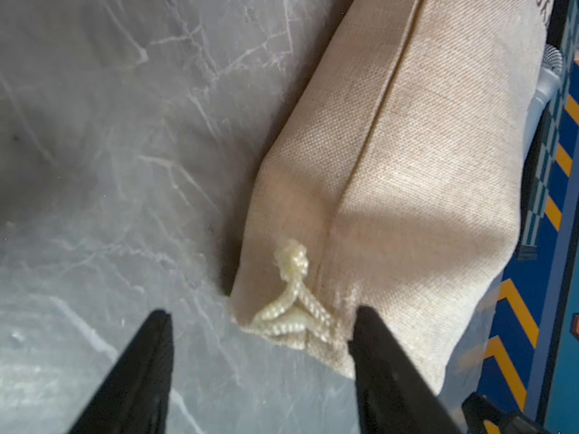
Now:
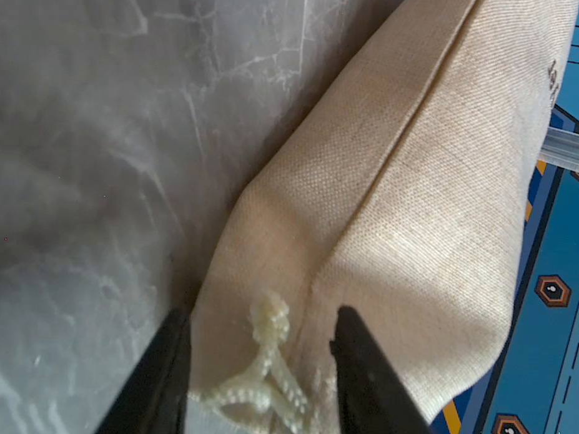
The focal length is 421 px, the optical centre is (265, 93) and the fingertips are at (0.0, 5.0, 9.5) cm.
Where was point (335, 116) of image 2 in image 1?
[328, 83]
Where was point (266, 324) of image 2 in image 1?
[290, 264]
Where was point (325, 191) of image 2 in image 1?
[329, 149]
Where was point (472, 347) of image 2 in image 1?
[481, 254]
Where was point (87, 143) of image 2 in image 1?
[122, 156]
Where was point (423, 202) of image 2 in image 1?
[416, 140]
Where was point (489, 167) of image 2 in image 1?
[474, 96]
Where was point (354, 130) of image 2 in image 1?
[345, 92]
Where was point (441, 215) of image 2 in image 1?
[435, 148]
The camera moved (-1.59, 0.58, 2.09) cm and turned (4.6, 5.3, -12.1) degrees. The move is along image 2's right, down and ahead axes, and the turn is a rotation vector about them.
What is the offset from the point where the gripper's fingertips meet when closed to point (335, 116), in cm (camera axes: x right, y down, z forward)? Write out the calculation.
Same point in image 1: (328, 83)
Lens distortion: small
With the camera's turn undone = (328, 83) rotated by (-4.6, -5.3, 12.1) degrees = (286, 126)
Disparity in x = 286 - 335 = -49 px
Pixels from centre = 286 - 265 = 21 px
Depth = (focal length · move right - pixels from centre · move ahead) / disparity = (421 · (-1.59) - 21 · 2.09) / (-49) = (-669.39 - 43.89) / (-49) = -713.28 / (-49) = 14.6 cm
Right of the camera = (x - centre x) · depth / focal length = (335 - 265) · 14.6 / 421 = 2.4 cm
Down from the camera = (y - centre y) · depth / focal length = (116 - 93) · 14.6 / 421 = 0.8 cm
From the fingertips = (right, down, depth) - fingertips = (2.4, 0.8, 14.6) - (0.0, 5.0, 9.5) = (2.4, -4.2, 5.1) cm
Between the fingers? no
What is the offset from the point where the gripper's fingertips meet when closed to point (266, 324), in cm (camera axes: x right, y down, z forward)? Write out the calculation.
Same point in image 1: (290, 264)
Lens distortion: small
With the camera's turn undone = (290, 264) rotated by (-4.6, -5.3, 12.1) degrees = (210, 302)
Disparity in x = 210 - 266 = -56 px
Pixels from centre = 210 - 265 = -55 px
Depth = (focal length · move right - pixels from centre · move ahead) / disparity = (421 · (-1.59) - (-55) · 2.09) / (-56) = (-669.39 - (-114.95)) / (-56) = -554.44 / (-56) = 9.9 cm
Right of the camera ≈ 0.0 cm
Down from the camera ≈ 5.1 cm
From the fingertips = (right, down, depth) - fingertips = (0.0, 5.1, 9.9) - (0.0, 5.0, 9.5) = (0.0, 0.1, 0.4) cm
Between the fingers? yes
